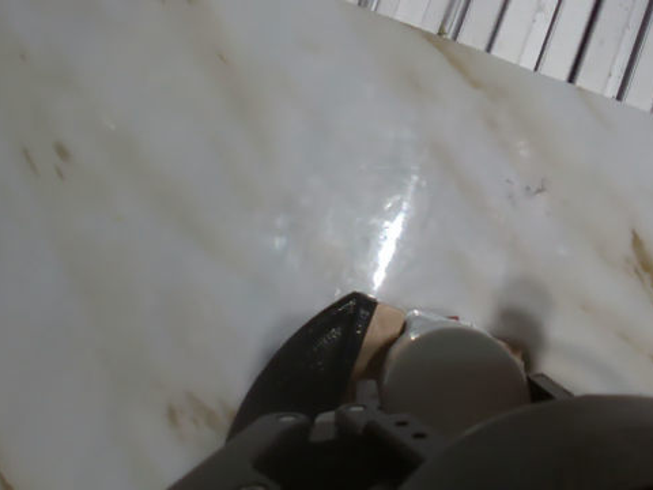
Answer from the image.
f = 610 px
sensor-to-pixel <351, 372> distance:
28.3cm
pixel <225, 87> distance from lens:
31.8cm
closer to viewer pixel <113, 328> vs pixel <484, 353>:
pixel <484, 353>
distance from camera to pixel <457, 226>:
31.2cm
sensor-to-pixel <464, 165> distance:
31.5cm
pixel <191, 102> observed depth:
31.7cm
